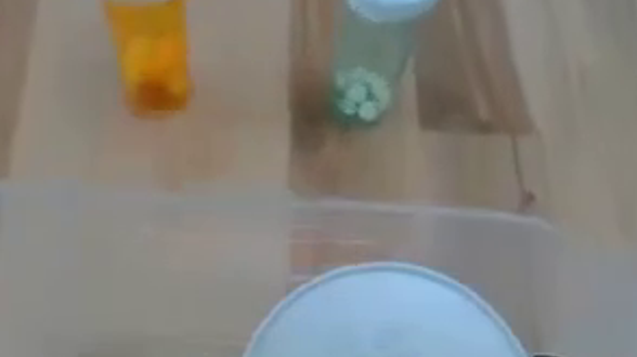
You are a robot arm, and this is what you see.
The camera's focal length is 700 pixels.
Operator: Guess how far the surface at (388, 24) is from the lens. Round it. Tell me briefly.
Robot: 19cm or so.
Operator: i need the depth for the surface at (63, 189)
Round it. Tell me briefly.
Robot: I'd estimate 21cm.
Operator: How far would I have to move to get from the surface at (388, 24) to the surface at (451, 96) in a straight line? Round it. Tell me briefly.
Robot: About 7cm.
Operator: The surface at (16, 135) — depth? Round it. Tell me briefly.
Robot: That's 22cm.
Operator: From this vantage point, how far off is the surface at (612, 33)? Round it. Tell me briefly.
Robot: It's 27cm away.
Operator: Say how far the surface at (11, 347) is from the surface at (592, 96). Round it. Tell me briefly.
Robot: It comes to 21cm.
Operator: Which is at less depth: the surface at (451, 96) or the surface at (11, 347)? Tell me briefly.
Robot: Looks like the surface at (11, 347).
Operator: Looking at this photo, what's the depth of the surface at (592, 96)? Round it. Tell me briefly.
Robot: Somewhere near 25cm.
